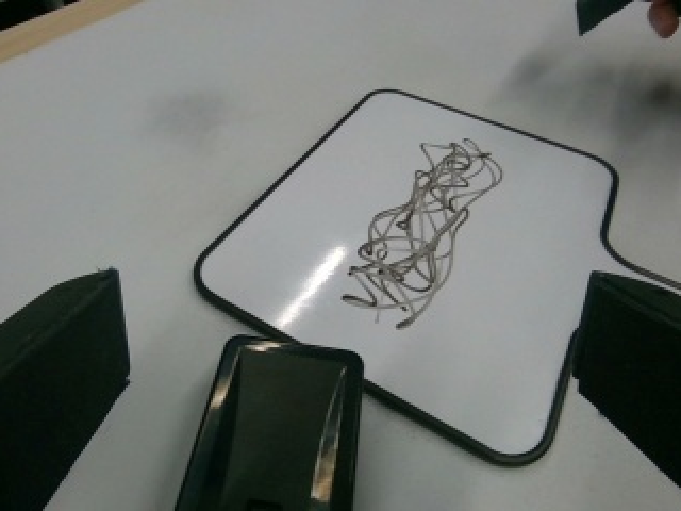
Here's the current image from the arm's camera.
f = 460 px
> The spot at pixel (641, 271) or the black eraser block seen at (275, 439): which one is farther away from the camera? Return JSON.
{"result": "spot at pixel (641, 271)"}
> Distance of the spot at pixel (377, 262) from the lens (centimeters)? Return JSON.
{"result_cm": 22.0}
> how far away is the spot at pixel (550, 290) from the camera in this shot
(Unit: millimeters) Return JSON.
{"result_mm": 217}
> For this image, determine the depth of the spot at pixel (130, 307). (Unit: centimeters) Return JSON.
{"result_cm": 19.7}
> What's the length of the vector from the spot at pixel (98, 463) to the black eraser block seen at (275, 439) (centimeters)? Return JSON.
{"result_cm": 7.0}
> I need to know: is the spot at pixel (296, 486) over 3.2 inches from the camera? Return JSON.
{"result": true}
